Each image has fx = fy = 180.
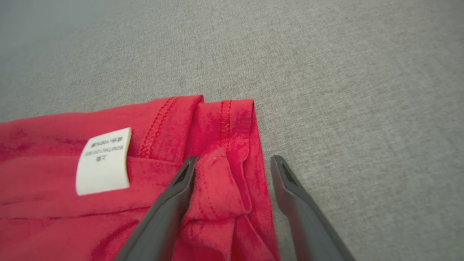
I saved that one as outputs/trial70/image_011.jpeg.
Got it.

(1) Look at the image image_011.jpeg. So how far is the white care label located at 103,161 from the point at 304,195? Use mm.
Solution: about 93 millimeters
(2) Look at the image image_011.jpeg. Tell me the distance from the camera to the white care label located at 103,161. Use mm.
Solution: about 84 millimeters
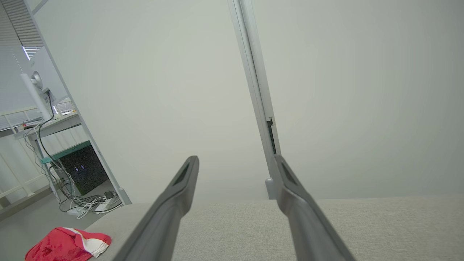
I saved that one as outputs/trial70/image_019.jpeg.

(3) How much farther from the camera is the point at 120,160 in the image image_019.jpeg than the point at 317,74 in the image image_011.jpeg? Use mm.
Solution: 920 millimeters
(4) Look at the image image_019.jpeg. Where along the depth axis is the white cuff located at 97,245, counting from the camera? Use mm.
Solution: about 408 millimeters
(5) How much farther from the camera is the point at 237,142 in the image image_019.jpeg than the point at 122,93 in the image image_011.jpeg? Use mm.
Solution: 612 millimeters
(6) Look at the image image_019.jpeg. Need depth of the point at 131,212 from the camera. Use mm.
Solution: about 577 millimeters
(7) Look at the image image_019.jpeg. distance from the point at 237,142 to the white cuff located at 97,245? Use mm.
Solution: about 535 millimeters
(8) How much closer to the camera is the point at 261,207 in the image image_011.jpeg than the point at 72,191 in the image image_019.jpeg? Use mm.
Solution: 1687 millimeters
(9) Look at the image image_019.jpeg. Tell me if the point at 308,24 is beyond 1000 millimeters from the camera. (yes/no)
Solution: no
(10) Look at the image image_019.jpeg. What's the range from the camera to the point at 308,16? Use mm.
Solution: about 502 millimeters
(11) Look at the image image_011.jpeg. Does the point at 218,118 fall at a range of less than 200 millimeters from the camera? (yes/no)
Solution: yes
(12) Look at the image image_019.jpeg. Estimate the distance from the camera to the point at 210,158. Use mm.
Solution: about 821 millimeters
